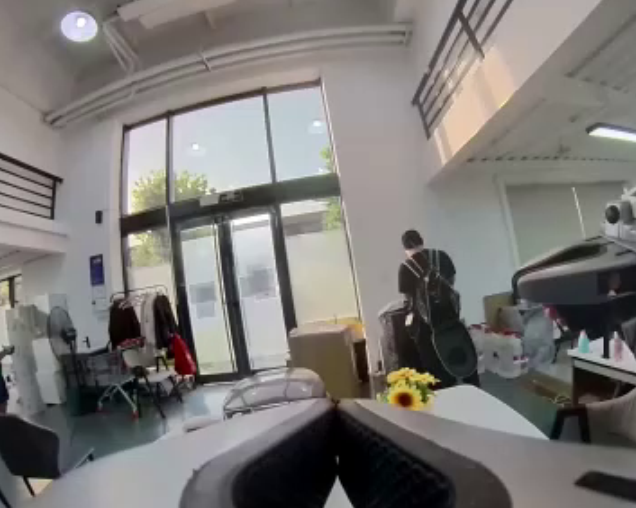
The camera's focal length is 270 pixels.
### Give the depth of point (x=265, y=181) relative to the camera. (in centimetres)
400.5 centimetres

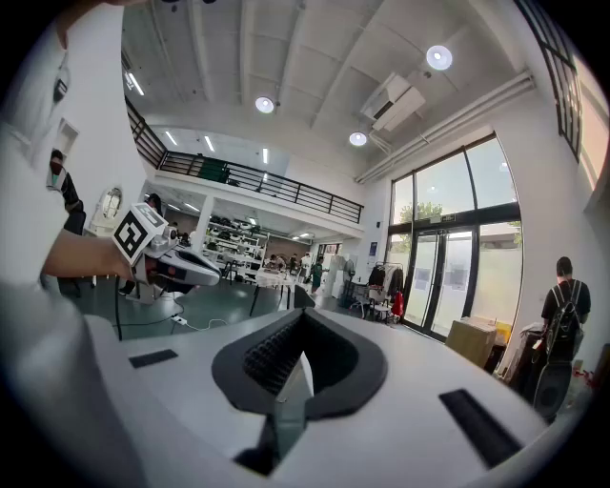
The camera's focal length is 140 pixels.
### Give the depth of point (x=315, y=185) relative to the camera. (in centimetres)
519.1 centimetres

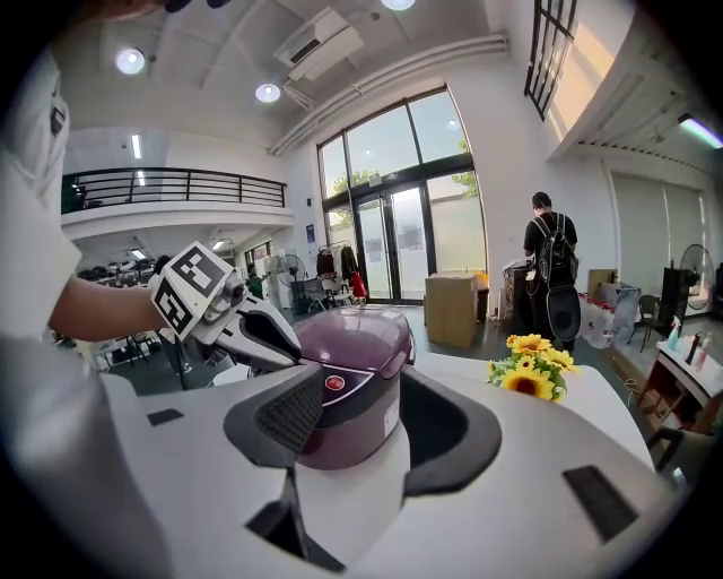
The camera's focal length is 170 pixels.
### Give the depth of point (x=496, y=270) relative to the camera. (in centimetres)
229.8 centimetres

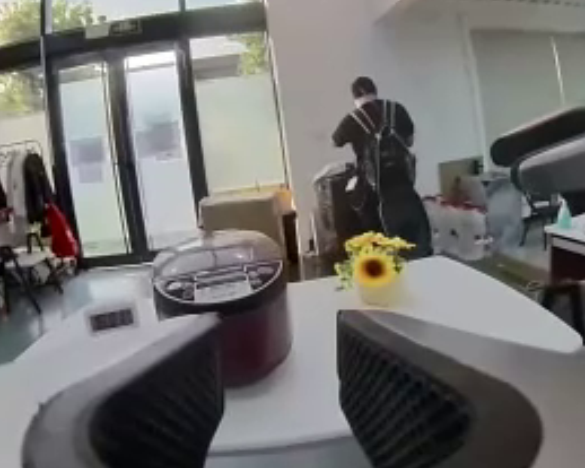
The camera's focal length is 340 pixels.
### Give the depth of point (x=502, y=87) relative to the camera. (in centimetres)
376.7 centimetres

